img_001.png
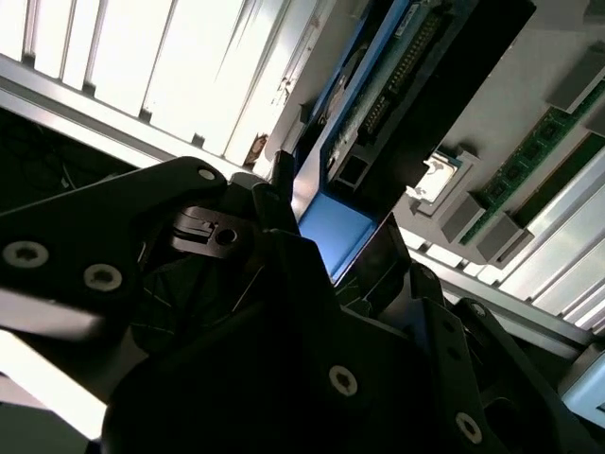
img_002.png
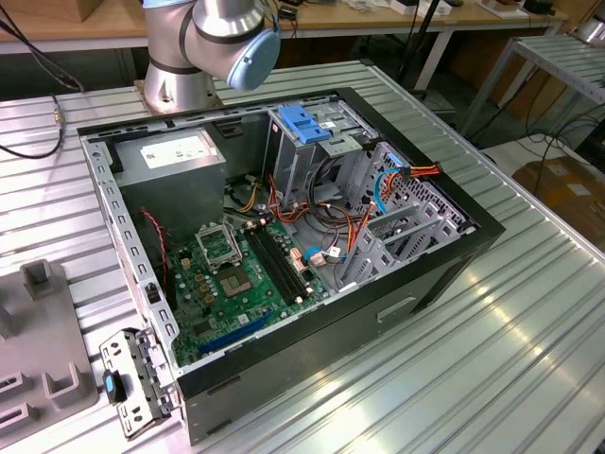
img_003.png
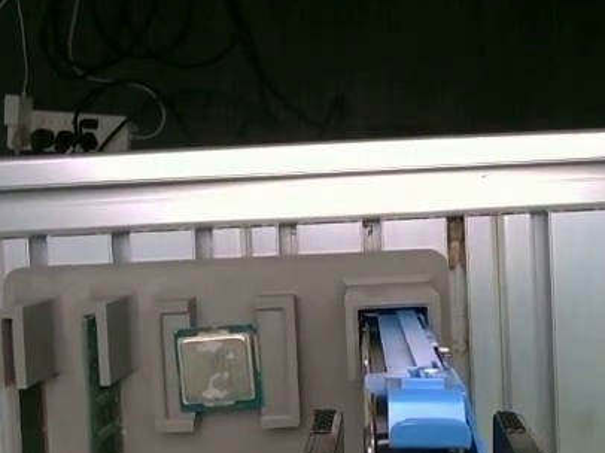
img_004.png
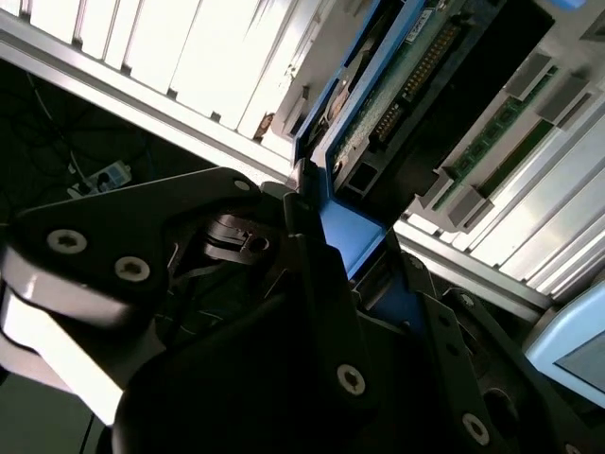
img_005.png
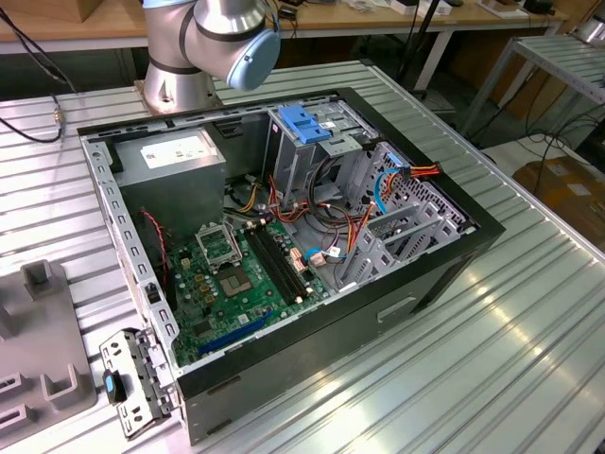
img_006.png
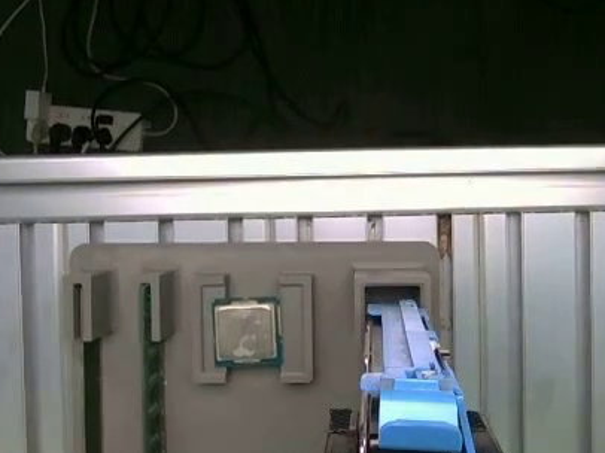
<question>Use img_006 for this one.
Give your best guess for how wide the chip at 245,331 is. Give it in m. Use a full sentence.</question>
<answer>In reality, the chip at 245,331 is 0.034 m wide.</answer>
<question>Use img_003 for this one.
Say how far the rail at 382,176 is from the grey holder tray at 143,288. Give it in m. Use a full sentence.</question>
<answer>A straight line from the rail at 382,176 to the grey holder tray at 143,288 would be 0.122 m long.</answer>
